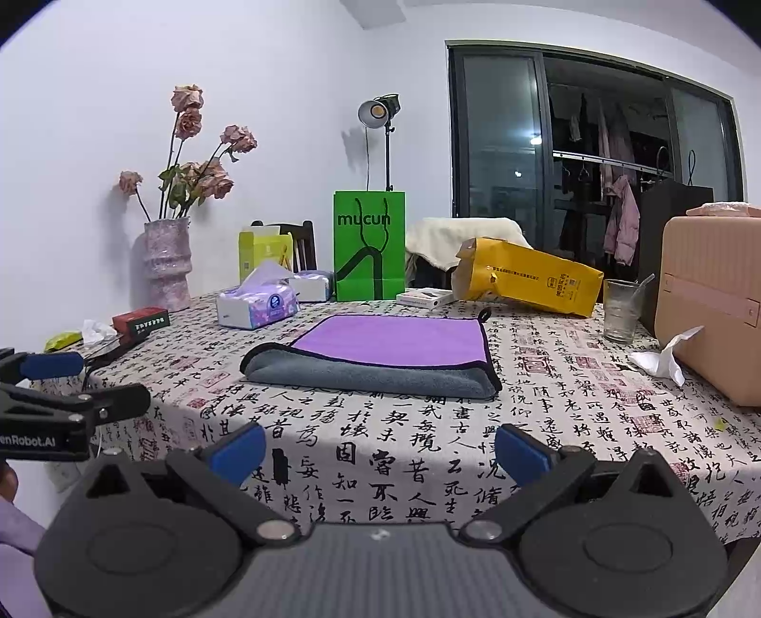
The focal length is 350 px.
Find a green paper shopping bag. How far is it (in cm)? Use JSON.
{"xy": [368, 219], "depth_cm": 81.3}
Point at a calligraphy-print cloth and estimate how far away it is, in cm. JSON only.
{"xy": [345, 456], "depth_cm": 28.4}
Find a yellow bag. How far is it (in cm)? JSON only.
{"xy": [548, 282], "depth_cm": 68.4}
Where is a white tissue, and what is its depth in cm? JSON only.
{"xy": [661, 365], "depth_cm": 36.0}
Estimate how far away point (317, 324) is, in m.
0.654
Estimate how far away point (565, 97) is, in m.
2.558
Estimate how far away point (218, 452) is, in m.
0.096
